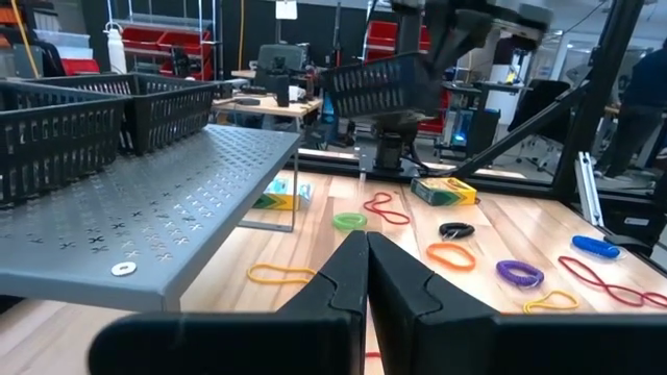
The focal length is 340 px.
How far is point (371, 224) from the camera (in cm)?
51.8
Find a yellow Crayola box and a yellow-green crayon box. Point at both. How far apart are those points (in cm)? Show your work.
Yellow Crayola box: pixel (441, 191), depth ≈ 60.7 cm
Yellow-green crayon box: pixel (276, 199), depth ≈ 52.7 cm
Difference in the image plane ≈ 28.2 cm
Depth difference = 60.7 − 52.7 = 8.0 cm
Distance = √(difference in the image plane² + depth difference²) = √(28.2² + 8.0²) = 29.3 cm
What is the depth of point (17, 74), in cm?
202.6
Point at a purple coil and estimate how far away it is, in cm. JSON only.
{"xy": [532, 280], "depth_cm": 40.2}
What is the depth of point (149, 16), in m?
3.730
